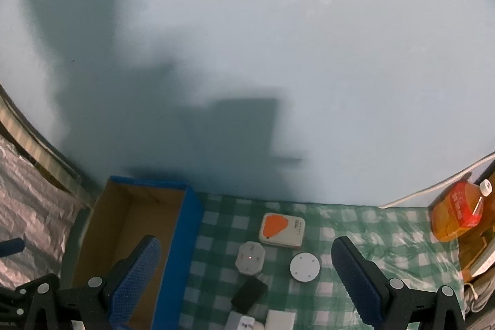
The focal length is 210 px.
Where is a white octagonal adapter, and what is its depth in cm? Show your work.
Location: (251, 258)
Edges: (237, 255), (264, 262)
Size in the image = √((264 - 237)² + (262 - 255)²) = 28 px
Physical size ≈ 5.7 cm
Distance = focal length · physical size / size in the image = 210 · 5.7 / 28 = 42.8 cm
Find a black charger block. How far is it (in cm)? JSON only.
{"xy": [249, 295], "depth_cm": 35.0}
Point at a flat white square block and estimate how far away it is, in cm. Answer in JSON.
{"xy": [280, 325], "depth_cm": 32.2}
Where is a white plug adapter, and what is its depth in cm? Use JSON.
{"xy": [240, 326], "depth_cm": 30.4}
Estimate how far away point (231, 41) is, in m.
0.20
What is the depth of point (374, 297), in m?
0.06
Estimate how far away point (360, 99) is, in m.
0.23
